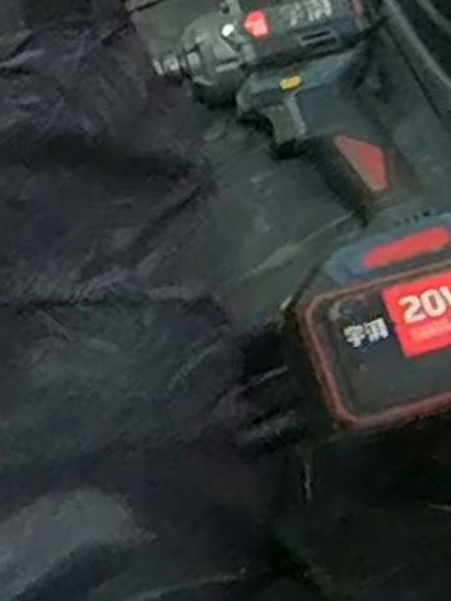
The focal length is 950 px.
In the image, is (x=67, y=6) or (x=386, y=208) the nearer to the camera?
(x=67, y=6)

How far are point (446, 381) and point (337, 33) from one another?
21.5 cm

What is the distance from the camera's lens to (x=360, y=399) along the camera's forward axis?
0.51 metres

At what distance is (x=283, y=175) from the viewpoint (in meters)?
0.61

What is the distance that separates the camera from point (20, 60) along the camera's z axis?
0.29 meters

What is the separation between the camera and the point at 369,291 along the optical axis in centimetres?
51.6

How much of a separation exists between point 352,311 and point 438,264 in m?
0.06

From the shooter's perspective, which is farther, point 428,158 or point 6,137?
point 428,158

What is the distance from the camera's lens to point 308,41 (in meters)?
0.56

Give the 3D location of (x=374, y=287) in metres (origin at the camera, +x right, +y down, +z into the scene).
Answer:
(0.080, -0.008, 0.519)

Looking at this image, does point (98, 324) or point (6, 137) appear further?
point (98, 324)

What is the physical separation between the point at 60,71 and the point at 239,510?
165 millimetres

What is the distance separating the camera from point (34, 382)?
32.9 centimetres

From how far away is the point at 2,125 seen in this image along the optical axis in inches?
11.64

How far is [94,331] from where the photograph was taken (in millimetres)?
333

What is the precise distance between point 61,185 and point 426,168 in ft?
1.16

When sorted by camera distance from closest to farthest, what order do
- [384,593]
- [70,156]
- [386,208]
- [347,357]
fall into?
[384,593] < [70,156] < [347,357] < [386,208]

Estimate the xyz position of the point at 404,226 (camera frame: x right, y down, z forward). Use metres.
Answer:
(0.099, -0.041, 0.533)

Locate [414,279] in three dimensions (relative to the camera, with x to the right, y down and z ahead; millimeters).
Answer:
(101, -12, 522)

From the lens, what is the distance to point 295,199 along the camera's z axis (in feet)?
2.00

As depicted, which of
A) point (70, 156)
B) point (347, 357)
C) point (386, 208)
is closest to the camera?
point (70, 156)

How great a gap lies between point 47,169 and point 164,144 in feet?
0.15

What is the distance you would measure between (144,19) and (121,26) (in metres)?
0.34
